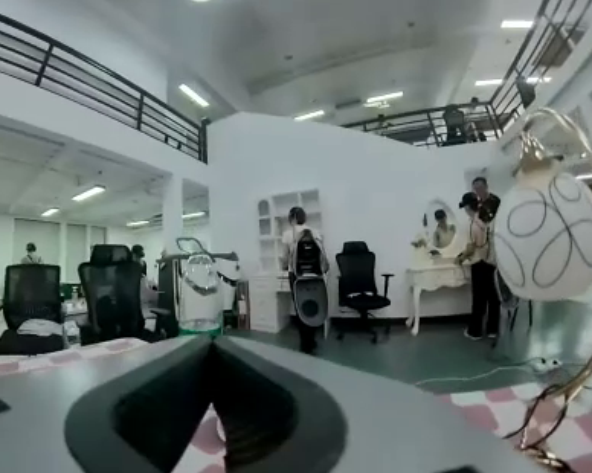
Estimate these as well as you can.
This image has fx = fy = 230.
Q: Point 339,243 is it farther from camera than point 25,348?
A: Yes
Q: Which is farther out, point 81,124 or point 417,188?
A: Point 417,188
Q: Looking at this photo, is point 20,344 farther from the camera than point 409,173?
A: No
